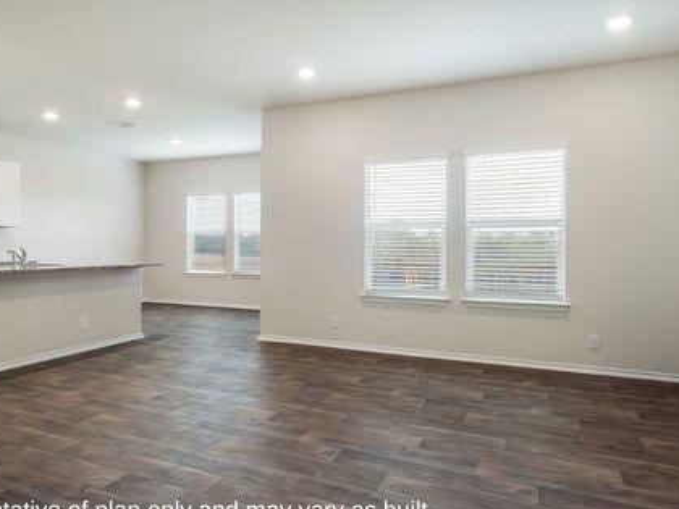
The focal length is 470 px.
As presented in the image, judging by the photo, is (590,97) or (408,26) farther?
(590,97)

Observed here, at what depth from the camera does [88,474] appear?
2.53 metres

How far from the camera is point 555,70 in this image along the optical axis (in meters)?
4.50

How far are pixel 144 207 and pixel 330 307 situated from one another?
19.2 feet

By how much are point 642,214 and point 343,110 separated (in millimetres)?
3211

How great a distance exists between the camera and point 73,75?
15.4 ft

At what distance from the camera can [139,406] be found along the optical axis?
3574 millimetres

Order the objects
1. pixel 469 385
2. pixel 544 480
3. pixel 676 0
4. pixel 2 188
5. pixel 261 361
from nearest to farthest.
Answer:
pixel 544 480 → pixel 676 0 → pixel 469 385 → pixel 261 361 → pixel 2 188

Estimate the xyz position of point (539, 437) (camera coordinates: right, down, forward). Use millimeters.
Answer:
(1269, 1157, 3058)

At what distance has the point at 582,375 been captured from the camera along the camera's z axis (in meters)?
4.45

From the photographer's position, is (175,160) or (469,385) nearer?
(469,385)

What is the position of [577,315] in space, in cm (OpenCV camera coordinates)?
(226, 58, 453)

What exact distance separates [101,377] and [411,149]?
12.5 feet

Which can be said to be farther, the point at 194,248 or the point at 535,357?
the point at 194,248

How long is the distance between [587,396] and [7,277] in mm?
5302

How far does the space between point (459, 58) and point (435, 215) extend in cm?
159

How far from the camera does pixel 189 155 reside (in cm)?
888

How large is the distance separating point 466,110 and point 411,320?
7.55 ft

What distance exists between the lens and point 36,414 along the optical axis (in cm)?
337

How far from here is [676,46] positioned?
395cm

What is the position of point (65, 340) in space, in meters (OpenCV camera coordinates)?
(-2.98, 0.93, 5.18)

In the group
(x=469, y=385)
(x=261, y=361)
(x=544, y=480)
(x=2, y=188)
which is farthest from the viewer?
(x=2, y=188)

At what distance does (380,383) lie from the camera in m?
4.18
